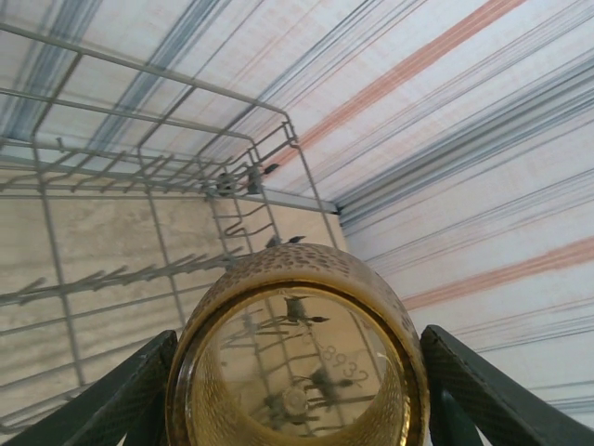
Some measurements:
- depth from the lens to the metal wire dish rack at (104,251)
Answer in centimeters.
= 39.6
